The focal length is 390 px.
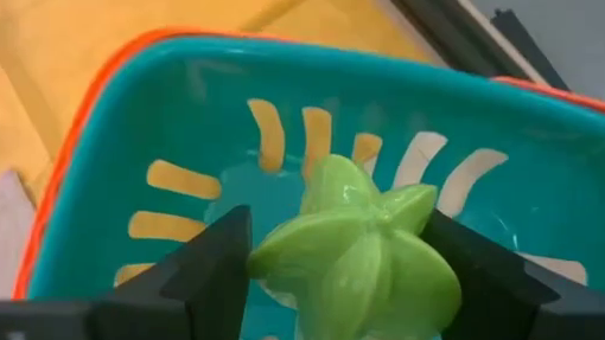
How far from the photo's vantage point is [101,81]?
0.155m

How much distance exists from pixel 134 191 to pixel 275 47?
0.097 meters

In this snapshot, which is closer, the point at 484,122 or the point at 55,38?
the point at 484,122

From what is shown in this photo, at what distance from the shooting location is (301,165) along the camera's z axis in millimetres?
227

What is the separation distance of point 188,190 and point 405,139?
121 millimetres

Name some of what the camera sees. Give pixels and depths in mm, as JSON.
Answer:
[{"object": "green star-shaped fruit", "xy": [354, 261], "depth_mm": 81}]

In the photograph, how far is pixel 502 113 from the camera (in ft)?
0.466

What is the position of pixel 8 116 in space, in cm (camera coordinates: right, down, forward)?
(-19.6, -3.6, 25.3)

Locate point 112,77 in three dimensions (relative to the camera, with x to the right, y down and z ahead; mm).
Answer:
(-76, -37, 152)

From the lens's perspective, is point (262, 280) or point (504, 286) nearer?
point (504, 286)

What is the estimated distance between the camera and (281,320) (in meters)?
0.216

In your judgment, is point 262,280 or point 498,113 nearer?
point 262,280

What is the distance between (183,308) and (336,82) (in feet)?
0.373

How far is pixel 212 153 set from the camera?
0.219 metres

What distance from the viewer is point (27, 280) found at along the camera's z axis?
145mm

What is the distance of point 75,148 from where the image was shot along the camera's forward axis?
0.492ft

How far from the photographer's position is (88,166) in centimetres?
15.0

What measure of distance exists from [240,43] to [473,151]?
113 mm
